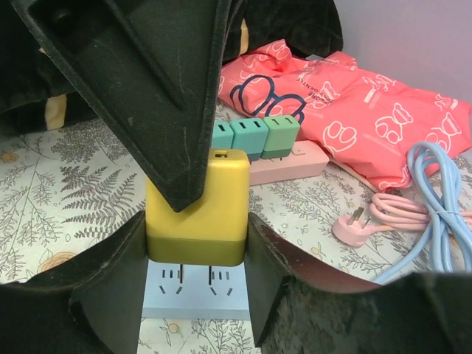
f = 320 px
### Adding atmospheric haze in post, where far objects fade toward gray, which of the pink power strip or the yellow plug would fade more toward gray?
the pink power strip

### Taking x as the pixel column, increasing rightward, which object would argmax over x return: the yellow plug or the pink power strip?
the pink power strip

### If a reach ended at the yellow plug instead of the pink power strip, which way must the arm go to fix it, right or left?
right

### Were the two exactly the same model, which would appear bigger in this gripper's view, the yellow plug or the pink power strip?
the yellow plug

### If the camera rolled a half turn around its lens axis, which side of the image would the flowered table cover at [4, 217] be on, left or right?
right

